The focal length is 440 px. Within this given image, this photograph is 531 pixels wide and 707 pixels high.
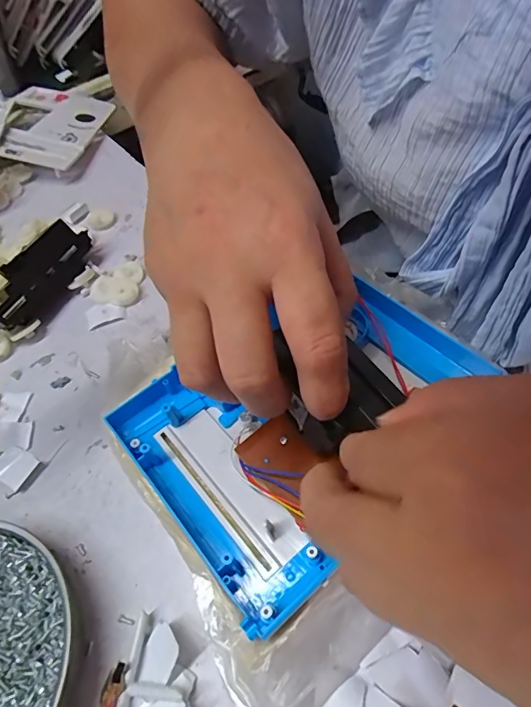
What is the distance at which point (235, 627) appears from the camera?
17.7cm

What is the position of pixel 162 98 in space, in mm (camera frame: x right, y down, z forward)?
(-44, -110, 201)

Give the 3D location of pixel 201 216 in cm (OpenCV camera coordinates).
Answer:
(-2.3, -4.9, 16.5)

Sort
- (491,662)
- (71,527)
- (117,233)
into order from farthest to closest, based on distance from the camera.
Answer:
(117,233) > (71,527) > (491,662)

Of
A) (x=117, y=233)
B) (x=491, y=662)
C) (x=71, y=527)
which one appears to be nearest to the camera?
(x=491, y=662)

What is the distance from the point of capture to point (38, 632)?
210 mm

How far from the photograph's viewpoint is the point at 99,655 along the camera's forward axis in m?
0.205

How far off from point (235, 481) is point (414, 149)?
0.596 feet

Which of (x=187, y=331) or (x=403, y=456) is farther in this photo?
(x=187, y=331)

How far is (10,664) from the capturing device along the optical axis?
0.666 ft

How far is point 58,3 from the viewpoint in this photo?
1.943 feet

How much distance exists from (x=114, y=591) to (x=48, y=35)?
0.688m

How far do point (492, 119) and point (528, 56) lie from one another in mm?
25

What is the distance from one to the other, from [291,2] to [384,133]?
97mm

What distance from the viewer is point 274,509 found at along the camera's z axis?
204 mm

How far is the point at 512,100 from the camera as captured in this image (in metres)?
0.171

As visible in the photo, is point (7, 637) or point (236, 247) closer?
point (236, 247)

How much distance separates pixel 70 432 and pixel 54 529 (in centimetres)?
6.0

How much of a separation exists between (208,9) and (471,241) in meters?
0.233

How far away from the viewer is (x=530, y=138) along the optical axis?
0.529 feet

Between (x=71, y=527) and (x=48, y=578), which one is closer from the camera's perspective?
(x=48, y=578)

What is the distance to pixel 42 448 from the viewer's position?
277mm

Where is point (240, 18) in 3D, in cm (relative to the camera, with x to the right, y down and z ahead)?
(-1.5, -20.3, 28.1)
